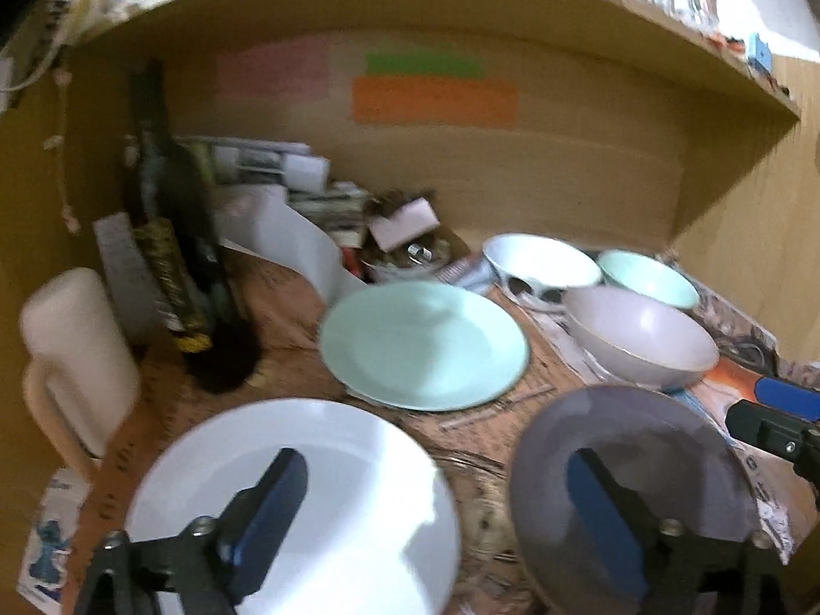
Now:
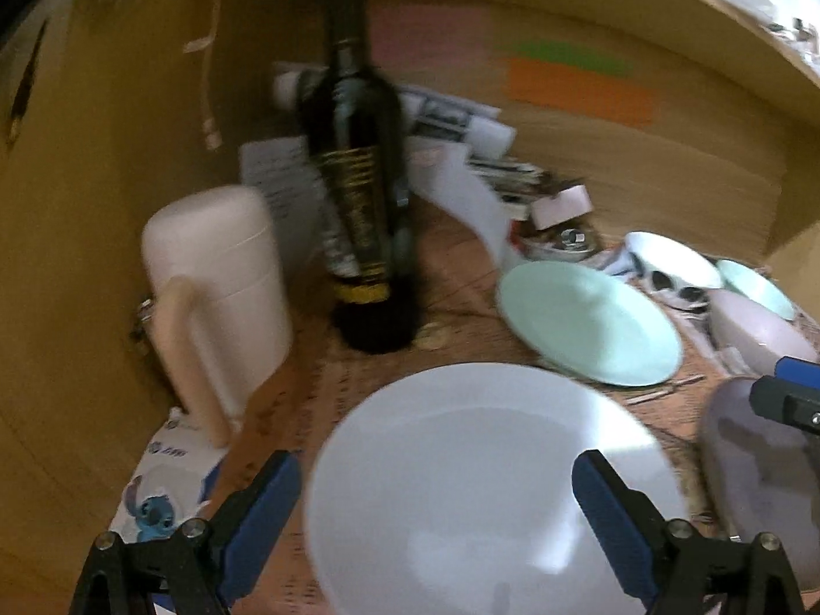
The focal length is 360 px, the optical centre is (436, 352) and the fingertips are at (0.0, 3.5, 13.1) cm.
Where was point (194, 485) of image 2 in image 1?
[72, 511]
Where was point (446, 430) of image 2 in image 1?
[244, 466]
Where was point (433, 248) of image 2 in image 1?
[257, 291]
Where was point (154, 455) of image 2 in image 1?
[52, 489]
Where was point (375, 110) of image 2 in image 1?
[173, 182]
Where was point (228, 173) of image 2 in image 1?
[90, 246]
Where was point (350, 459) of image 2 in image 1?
[162, 498]
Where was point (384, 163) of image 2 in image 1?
[183, 231]
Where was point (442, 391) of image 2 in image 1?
[243, 430]
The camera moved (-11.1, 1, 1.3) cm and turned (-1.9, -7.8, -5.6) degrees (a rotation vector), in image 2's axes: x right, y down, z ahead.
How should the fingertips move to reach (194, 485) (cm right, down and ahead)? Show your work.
Match in image 1: (72, 511)
Lens distortion: too large to triangulate
Estimated depth ≈ 15.5 cm
Right of the camera ≈ -13.4 cm
Down from the camera ≈ 7.3 cm
From the fingertips = (right, down, depth) - fingertips = (-13.4, 7.3, 15.5) - (0.0, 3.5, 13.1) = (-13.4, 3.8, 2.4) cm
Is that point where the fingertips would close? no
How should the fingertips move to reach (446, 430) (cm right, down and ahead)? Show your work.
Match in image 1: (244, 466)
Lens distortion: too large to triangulate
Estimated depth ≈ 21.2 cm
Right of the camera = (x - centre x) * depth / focal length = (446 - 436) * 21.2 / 360 = 0.6 cm
Down from the camera = (y - centre y) * depth / focal length = (430 - 352) * 21.2 / 360 = 4.6 cm
From the fingertips = (right, down, depth) - fingertips = (0.6, 4.6, 21.2) - (0.0, 3.5, 13.1) = (0.6, 1.1, 8.1) cm
Is that point where the fingertips would close? no
